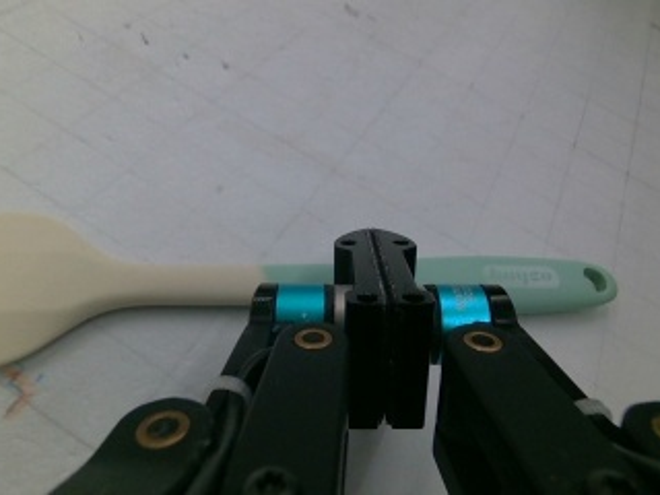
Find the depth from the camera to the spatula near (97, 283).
10.9 centimetres

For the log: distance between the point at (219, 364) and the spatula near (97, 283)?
3.6 centimetres

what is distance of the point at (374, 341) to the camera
7.7 centimetres

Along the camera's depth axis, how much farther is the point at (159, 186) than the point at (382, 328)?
5.1 centimetres

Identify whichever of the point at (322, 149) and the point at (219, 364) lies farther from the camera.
The point at (322, 149)

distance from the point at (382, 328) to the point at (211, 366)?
4.8 centimetres

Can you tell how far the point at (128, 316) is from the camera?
10.7 centimetres

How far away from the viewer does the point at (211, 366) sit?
10.5 centimetres

